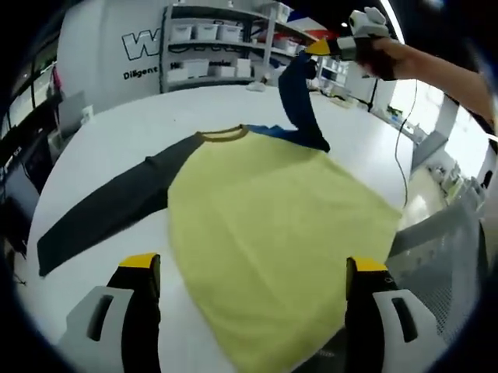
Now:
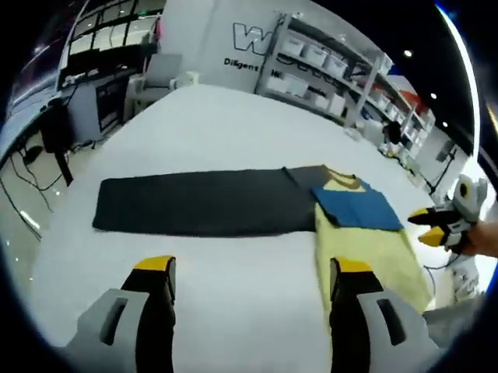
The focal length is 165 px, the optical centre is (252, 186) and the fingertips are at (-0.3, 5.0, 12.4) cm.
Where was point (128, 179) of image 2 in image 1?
[53, 227]
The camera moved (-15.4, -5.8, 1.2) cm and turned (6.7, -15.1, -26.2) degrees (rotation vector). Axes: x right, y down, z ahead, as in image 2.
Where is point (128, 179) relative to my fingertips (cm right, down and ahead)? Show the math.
Same point in image 1: (53, 227)
Lens distortion: too large to triangulate
Estimated depth ~ 19.4 cm
Right of the camera ~ -18.4 cm
Down from the camera ~ -1.0 cm
From the fingertips = (right, down, depth) - fingertips = (-18.4, -1.0, 19.4) - (-0.3, 5.0, 12.4) = (-18.1, -6.0, 7.0) cm
Between the fingers? no
